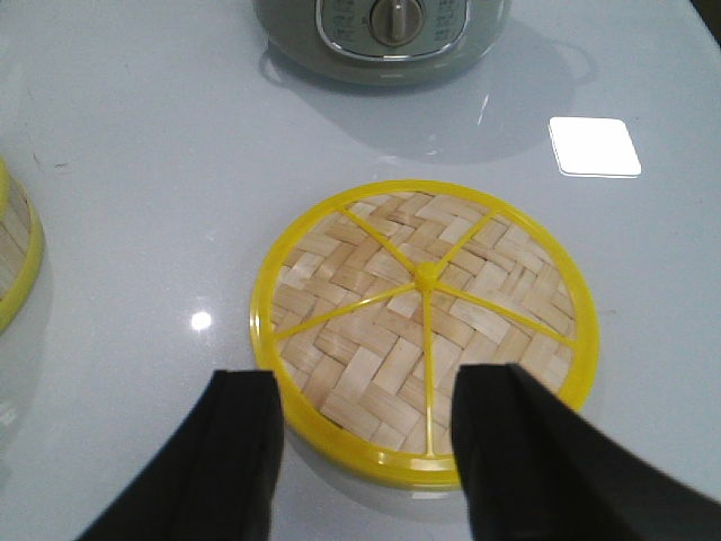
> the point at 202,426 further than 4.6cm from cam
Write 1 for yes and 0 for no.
1
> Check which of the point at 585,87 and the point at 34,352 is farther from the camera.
The point at 585,87.
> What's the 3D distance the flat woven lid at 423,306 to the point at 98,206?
26.0cm.
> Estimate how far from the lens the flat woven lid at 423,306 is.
32.6cm.
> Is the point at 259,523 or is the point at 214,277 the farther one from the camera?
The point at 214,277.
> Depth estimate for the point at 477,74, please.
53.4cm.
